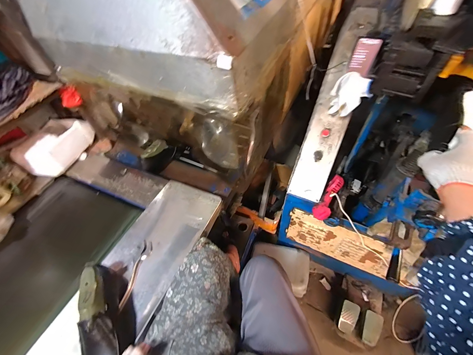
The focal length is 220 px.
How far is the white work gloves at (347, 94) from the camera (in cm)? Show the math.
Edges: (328, 114), (371, 79)
Real size ~ 17.2 cm
Size in the image = sqrt((371 - 328)**2 + (114 - 79)**2) = 55 px
Distance = focal length * real size / size in the image = 220 * 17.2 / 55 = 68.8 cm
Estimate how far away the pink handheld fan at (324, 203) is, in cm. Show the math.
Edges: (342, 177), (316, 218)
Real size ~ 19.2 cm
Size in the image = sqrt((342 - 316)**2 + (218 - 177)**2) = 49 px
Distance = focal length * real size / size in the image = 220 * 19.2 / 49 = 86.2 cm
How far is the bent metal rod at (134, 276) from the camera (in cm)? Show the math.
Edges: (149, 241), (119, 311)
Real size ~ 21.6 cm
Size in the image = sqrt((149 - 119)**2 + (311 - 241)**2) = 76 px
Distance = focal length * real size / size in the image = 220 * 21.6 / 76 = 62.5 cm
